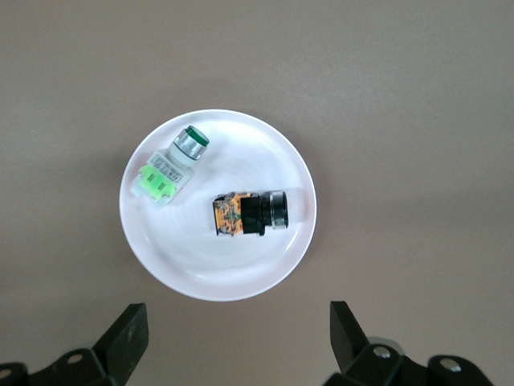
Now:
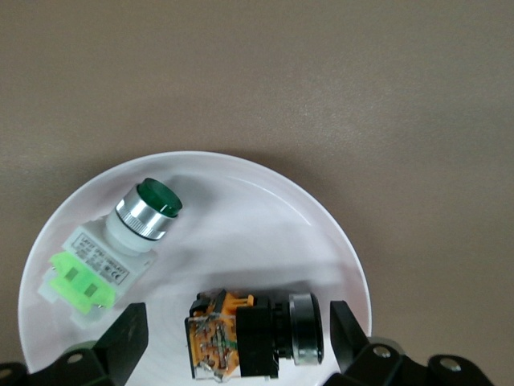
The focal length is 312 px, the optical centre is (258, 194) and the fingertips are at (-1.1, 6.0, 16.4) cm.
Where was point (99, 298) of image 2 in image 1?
[166, 191]
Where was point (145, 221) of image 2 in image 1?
[191, 147]
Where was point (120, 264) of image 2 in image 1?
[177, 171]
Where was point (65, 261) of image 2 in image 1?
[148, 170]
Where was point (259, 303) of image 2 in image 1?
[253, 195]
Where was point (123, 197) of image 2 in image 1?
[177, 135]
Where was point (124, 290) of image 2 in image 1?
[179, 186]
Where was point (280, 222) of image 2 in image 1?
[266, 152]
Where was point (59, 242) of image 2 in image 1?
[144, 160]
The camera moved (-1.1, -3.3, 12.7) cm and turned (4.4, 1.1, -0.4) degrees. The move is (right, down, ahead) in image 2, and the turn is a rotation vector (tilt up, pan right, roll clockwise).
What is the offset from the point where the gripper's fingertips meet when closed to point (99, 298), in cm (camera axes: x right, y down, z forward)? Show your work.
Same point in image 1: (166, 191)
Lens distortion: small
Corrected for the turn = (166, 191) rotated by (-4.4, -1.1, 0.4) degrees = (159, 214)
Disparity in y = 214 - 298 = -84 px
Pixels from centre = 214 - 194 = 20 px
Depth = (focal length * move down - pixels from centre * move ahead) / disparity = (312 * (-3.3) - 20 * 12.7) / (-84) = (-1029.6 - 254) / (-84) = -1283.6 / (-84) = 15.3 cm
Right of the camera = (x - centre x) * depth / focal length = (99 - 258) * 15.3 / 312 = -7.8 cm
Down from the camera = (y - centre y) * depth / focal length = (298 - 194) * 15.3 / 312 = 5.1 cm
Offset = (right, down, depth) - fingertips = (-7.8, 5.1, 15.3) - (-1.1, 6.0, 16.4) = (-6.7, -0.9, -1.1) cm
Between the fingers? no
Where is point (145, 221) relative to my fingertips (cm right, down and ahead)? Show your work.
Same point in image 1: (191, 147)
Lens distortion: small
Corrected for the turn = (191, 147) rotated by (-4.4, -1.1, 0.4) degrees = (186, 171)
Disparity in y = 171 - 221 = -50 px
Pixels from centre = 171 - 194 = -23 px
Depth = (focal length * move down - pixels from centre * move ahead) / disparity = (312 * (-3.3) - (-23) * 12.7) / (-50) = (-1029.6 - (-292.1)) / (-50) = -737.5 / (-50) = 14.8 cm
Right of the camera = (x - centre x) * depth / focal length = (145 - 258) * 14.8 / 312 = -5.4 cm
Down from the camera = (y - centre y) * depth / focal length = (221 - 194) * 14.8 / 312 = 1.3 cm
Offset = (right, down, depth) - fingertips = (-5.4, 1.3, 14.8) - (-1.1, 6.0, 16.4) = (-4.3, -4.7, -1.6) cm
Between the fingers? no
